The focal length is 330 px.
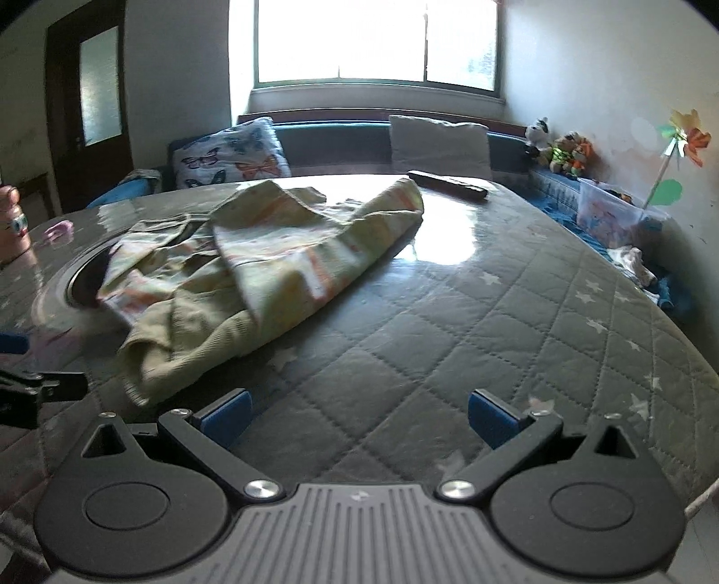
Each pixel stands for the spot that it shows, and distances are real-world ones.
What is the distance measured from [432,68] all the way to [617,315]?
2.824m

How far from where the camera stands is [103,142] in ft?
5.733

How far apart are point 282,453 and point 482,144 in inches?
79.11

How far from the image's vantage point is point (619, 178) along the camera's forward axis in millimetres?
1240

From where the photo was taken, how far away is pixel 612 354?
21.3 cm

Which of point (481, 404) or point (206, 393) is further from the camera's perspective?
point (206, 393)

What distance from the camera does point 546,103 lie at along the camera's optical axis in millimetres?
1699

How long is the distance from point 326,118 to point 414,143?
2.410ft

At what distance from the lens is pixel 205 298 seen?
0.249 metres

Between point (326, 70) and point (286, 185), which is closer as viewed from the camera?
point (286, 185)

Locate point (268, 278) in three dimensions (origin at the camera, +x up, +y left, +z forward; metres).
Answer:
(0.023, 0.066, 0.229)

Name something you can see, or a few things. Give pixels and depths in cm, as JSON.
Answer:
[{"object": "garment", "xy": [261, 265], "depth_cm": 25.0}, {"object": "butterfly cushion", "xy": [234, 155], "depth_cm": 153.9}]

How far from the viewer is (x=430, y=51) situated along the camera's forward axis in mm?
2102

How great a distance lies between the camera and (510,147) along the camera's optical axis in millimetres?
1763

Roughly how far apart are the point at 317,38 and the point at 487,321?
285.9 cm

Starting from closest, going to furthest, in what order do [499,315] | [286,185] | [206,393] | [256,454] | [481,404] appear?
[481,404]
[256,454]
[206,393]
[499,315]
[286,185]

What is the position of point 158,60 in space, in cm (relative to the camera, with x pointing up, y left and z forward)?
(161.9, 131.3, 137.1)

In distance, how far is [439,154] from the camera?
1.707 metres
